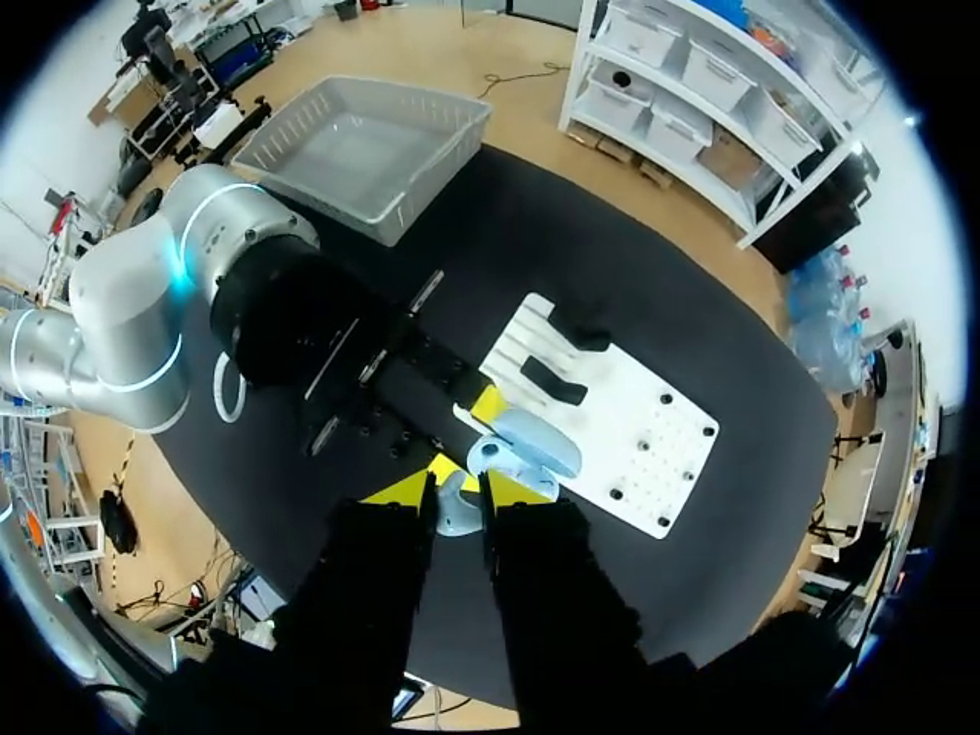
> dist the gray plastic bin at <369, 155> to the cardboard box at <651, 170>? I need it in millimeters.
1466 mm
